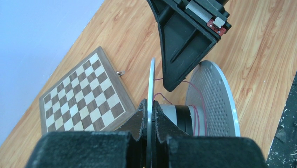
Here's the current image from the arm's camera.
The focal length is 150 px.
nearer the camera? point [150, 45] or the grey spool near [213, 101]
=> grey spool near [213, 101]
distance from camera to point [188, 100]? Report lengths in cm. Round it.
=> 22
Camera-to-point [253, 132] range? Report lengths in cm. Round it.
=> 26
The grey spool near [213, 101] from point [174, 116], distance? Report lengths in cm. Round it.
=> 5
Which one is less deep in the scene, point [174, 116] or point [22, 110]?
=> point [174, 116]
